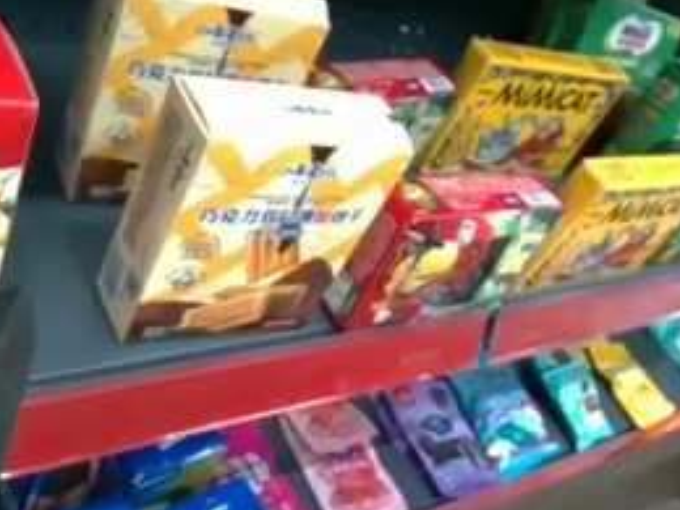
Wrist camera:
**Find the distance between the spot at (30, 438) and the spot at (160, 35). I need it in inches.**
8.6

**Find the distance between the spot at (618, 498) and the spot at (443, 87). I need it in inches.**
13.7

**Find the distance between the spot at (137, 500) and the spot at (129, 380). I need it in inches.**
13.7

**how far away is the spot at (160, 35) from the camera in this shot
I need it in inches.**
17.9

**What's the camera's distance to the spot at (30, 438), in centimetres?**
41.0

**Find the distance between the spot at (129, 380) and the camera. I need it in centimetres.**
43.4

